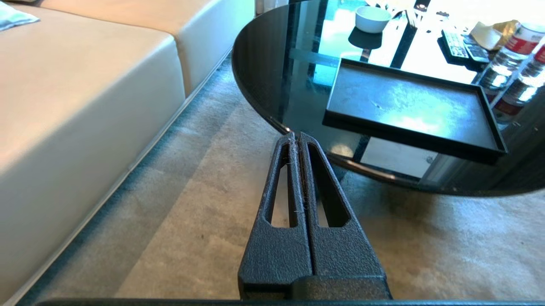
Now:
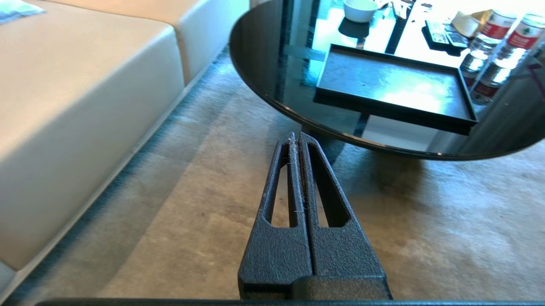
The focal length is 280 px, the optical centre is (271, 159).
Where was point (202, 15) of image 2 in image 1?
[204, 23]
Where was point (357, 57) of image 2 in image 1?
[370, 73]
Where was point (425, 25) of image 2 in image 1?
[442, 36]
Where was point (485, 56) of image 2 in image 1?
[509, 72]
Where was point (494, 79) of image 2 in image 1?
[520, 97]
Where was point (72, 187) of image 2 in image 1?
[61, 213]
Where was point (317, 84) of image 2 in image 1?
[327, 105]
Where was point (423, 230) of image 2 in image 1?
[437, 257]
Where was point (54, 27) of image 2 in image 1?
[48, 38]
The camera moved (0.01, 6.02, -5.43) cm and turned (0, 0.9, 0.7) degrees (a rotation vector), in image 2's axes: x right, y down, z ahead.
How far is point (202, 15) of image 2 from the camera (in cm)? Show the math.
Match in image 1: (204, 23)
Lens distortion: small
With the camera's turn undone = (204, 23) rotated by (0, -0.9, -0.7) degrees = (198, 23)
Parallax in y = 23 - 15 = 8 px, too small to triangulate
Depth by eye: about 111.3 cm
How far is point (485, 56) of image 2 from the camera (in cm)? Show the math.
Match in image 1: (509, 72)
Lens distortion: small
With the camera's turn undone = (509, 72) rotated by (0, -0.9, -0.7) degrees = (500, 70)
Parallax in x = 500 - 485 = 15 px
Pixels from centre = 500 - 271 = 229 px
Depth = (focal length * move right - pixels from centre * move ahead) / parallax = (280 * 0.01 - 229 * (-5.43)) / 15 = (2.8 - (-1243.47)) / 15 = 1246.27 / 15 = 83.1 cm
